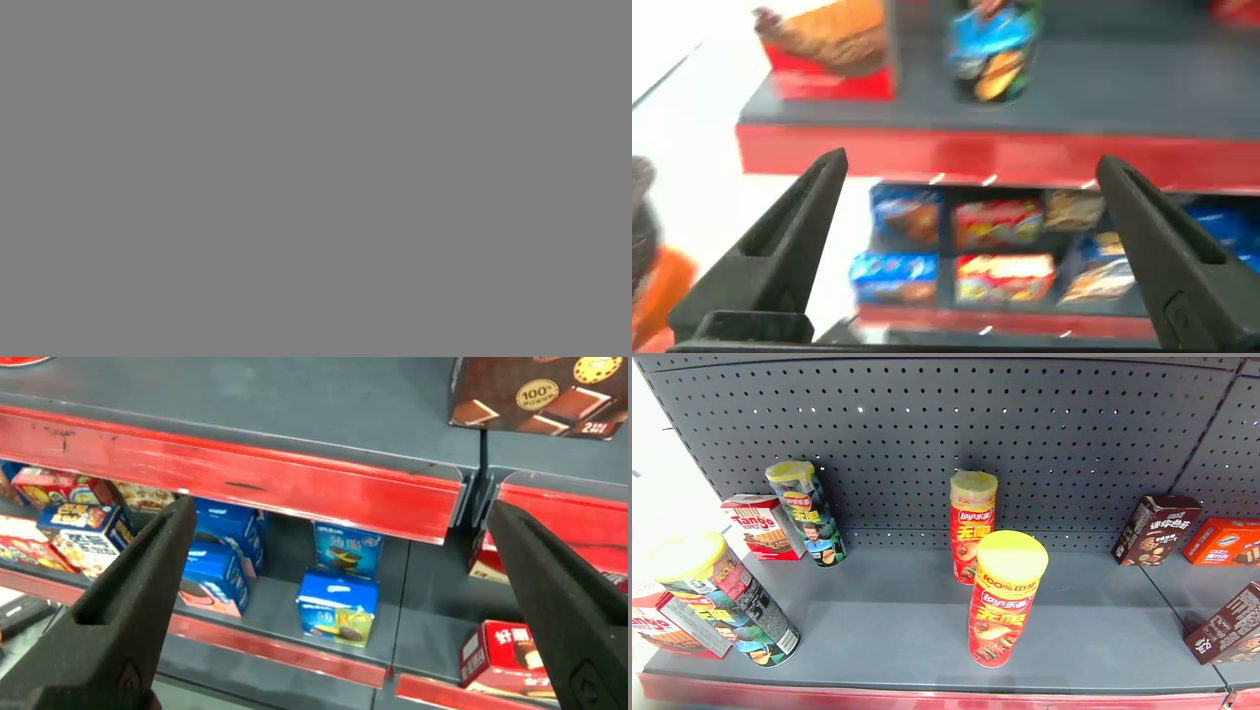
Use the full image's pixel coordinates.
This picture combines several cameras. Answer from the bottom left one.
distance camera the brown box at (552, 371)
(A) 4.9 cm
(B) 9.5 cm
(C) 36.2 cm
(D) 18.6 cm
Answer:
(D)
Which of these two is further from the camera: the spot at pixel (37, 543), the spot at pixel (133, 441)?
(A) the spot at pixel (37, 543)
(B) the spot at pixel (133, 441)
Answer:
(A)
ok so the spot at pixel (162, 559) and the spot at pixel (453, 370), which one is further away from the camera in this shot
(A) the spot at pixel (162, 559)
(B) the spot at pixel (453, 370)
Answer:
(B)
